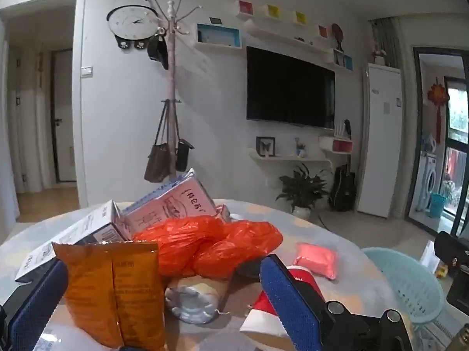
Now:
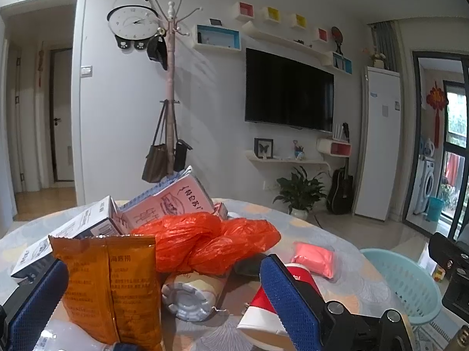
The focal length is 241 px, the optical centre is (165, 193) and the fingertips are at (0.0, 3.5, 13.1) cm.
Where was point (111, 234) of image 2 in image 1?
[114, 239]
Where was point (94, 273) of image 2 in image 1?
[98, 278]
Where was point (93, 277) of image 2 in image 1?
[97, 283]
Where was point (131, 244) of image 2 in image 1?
[134, 250]
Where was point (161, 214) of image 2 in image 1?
[164, 216]
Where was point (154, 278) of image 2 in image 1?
[157, 283]
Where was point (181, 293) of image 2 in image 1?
[184, 296]
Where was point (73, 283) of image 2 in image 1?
[78, 288]
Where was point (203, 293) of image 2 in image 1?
[206, 296]
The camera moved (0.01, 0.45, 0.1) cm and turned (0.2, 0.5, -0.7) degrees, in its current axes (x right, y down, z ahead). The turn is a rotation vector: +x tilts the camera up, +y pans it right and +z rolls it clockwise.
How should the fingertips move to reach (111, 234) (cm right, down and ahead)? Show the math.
In image 1: (114, 239)
Lens distortion: small
Without the rotation = (114, 239) rotated by (-0.2, -0.5, 0.7) degrees = (111, 239)
Disparity in y = 239 − 234 = 5 px, too small to triangulate
Depth ≈ 21.0 cm
Right of the camera ≈ -4.8 cm
Down from the camera ≈ 3.7 cm
Offset = (right, down, depth) − fingertips = (-4.8, 3.7, 21.0) − (0.0, 3.5, 13.1) = (-4.8, 0.2, 7.9) cm
Would the fingertips close on that exact spot? no
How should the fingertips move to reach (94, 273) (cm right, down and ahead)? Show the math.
In image 1: (98, 278)
Lens distortion: small
Without the rotation = (98, 278) rotated by (-0.2, -0.5, 0.7) degrees = (95, 278)
Disparity in y = 278 − 273 = 5 px, too small to triangulate
Depth ≈ 15.4 cm
Right of the camera ≈ -4.9 cm
Down from the camera ≈ 5.5 cm
Offset = (right, down, depth) − fingertips = (-4.9, 5.5, 15.4) − (0.0, 3.5, 13.1) = (-4.9, 2.0, 2.3) cm
Would the fingertips close on that exact spot? no
